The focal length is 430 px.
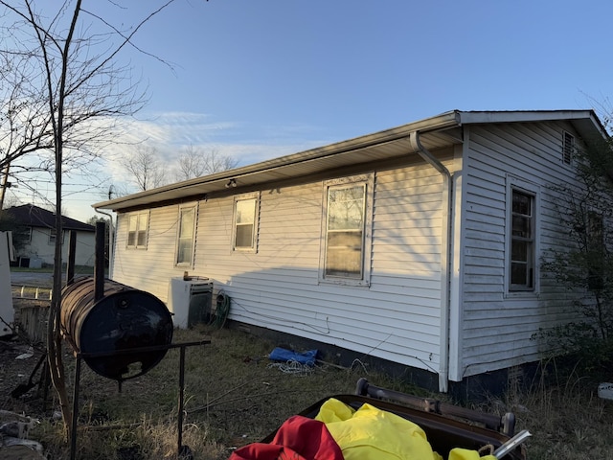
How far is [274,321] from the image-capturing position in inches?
305

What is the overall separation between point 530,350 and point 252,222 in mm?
5244

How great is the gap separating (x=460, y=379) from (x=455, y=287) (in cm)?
107

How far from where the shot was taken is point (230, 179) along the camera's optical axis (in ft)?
27.5

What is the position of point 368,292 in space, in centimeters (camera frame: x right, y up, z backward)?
(88, -89, -616)

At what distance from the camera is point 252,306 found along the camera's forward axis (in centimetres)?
833

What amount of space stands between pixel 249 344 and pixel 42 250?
30350 mm

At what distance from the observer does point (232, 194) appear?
30.3ft

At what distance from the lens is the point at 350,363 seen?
20.8ft

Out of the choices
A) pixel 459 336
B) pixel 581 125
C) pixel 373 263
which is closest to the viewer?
pixel 459 336

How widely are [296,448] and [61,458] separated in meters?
2.42

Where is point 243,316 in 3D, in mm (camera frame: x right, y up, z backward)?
(-1230, -1699, -8508)

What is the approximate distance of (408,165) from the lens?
5816 mm

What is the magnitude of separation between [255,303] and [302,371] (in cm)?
234

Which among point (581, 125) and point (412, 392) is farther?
point (581, 125)

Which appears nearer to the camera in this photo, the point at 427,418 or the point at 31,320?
the point at 427,418

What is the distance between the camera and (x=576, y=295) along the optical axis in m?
7.23

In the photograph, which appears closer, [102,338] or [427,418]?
[427,418]

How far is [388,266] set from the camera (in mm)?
5945

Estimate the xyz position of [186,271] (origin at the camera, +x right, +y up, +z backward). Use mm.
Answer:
(-2891, -1002, -10438)

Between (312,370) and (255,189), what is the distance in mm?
3808

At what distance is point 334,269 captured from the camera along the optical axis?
6.73m

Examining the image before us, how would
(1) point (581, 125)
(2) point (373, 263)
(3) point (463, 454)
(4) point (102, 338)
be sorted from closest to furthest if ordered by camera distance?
(3) point (463, 454) < (4) point (102, 338) < (2) point (373, 263) < (1) point (581, 125)
